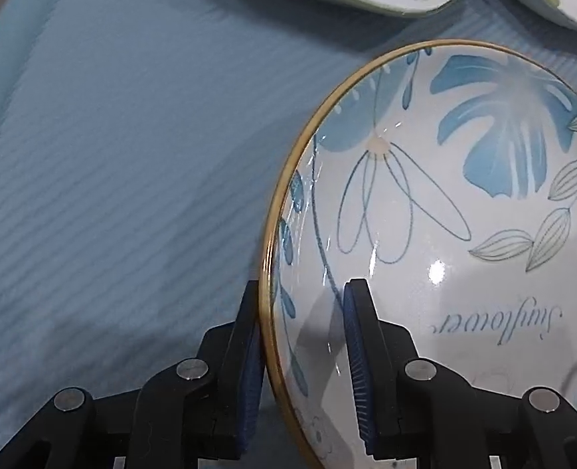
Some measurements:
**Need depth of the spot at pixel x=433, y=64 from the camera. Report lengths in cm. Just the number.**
14.0

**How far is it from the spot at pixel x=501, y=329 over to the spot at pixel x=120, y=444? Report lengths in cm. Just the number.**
14.4

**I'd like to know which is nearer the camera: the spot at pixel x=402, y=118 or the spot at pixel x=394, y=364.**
spot at pixel x=394, y=364

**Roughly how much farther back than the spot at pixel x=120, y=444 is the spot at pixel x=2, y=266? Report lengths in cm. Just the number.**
6.2

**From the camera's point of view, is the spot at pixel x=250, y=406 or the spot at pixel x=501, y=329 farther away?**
spot at pixel x=501, y=329

